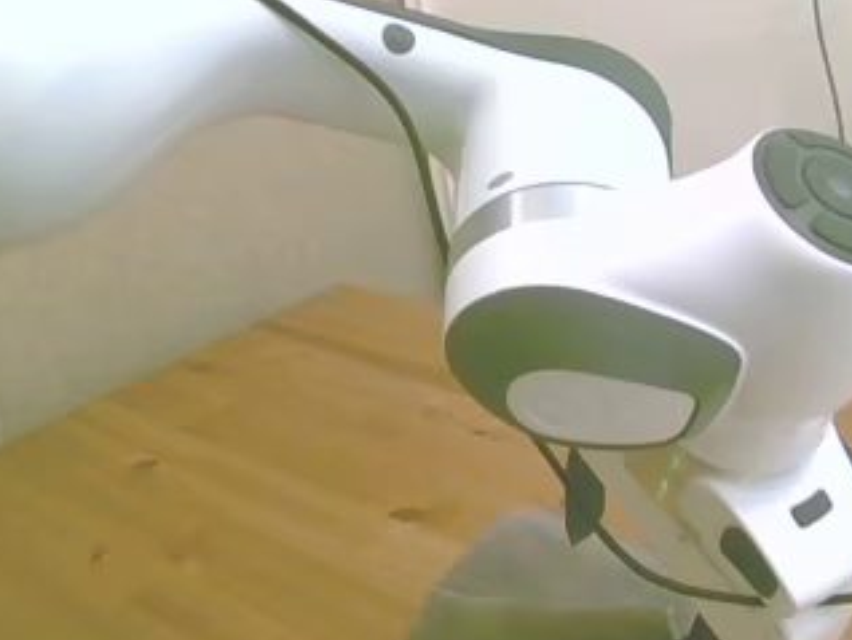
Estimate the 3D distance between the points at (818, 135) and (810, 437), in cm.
13.0
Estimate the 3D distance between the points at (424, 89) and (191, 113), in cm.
10.1
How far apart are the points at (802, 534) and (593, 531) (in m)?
0.218
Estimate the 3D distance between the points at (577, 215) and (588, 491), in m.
0.267
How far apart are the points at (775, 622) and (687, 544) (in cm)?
5.8
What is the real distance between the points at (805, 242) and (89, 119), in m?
0.239
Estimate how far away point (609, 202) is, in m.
0.391
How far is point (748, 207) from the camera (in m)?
0.369
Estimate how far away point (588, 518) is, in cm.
61.4
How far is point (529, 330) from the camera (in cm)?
37.3
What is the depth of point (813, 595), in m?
0.432
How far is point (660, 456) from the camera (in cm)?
46.0
